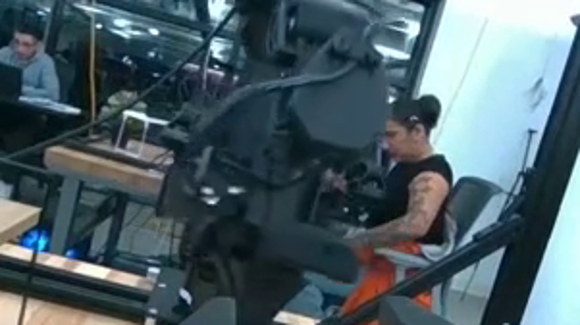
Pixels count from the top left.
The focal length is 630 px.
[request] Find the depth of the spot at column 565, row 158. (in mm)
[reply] ~740 millimetres
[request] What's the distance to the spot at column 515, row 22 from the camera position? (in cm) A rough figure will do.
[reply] ~425 centimetres
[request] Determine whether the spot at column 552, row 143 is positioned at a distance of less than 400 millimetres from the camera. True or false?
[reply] false
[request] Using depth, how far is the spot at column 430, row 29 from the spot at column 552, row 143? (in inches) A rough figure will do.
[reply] ~143 inches
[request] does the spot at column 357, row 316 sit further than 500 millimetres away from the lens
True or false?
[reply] true
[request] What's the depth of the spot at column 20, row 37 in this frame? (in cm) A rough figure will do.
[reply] ~374 centimetres
